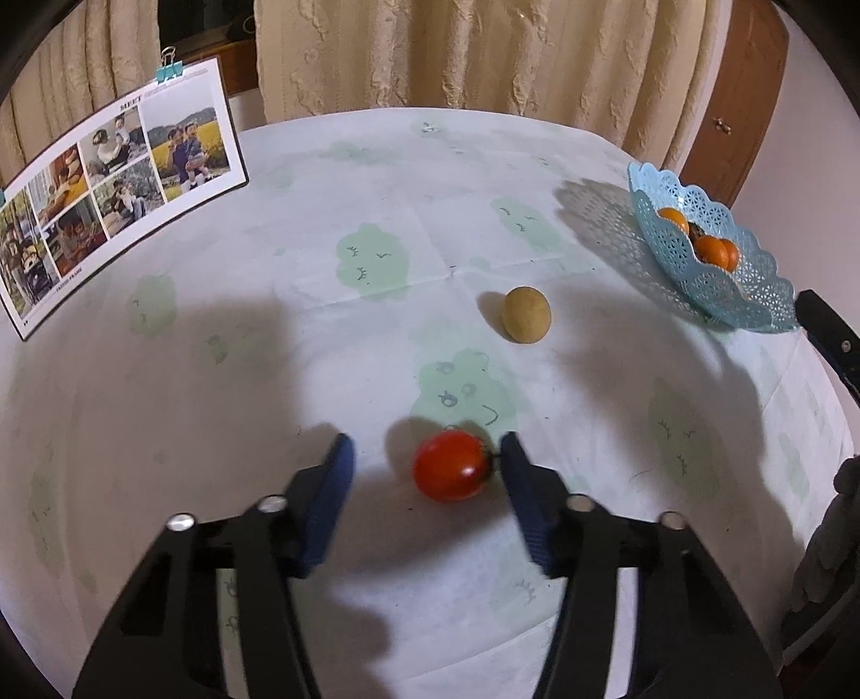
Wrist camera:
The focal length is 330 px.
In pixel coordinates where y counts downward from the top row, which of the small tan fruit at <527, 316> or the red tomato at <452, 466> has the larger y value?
the red tomato
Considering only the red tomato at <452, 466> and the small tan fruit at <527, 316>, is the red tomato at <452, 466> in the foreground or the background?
the foreground
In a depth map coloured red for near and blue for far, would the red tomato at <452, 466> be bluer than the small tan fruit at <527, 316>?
no
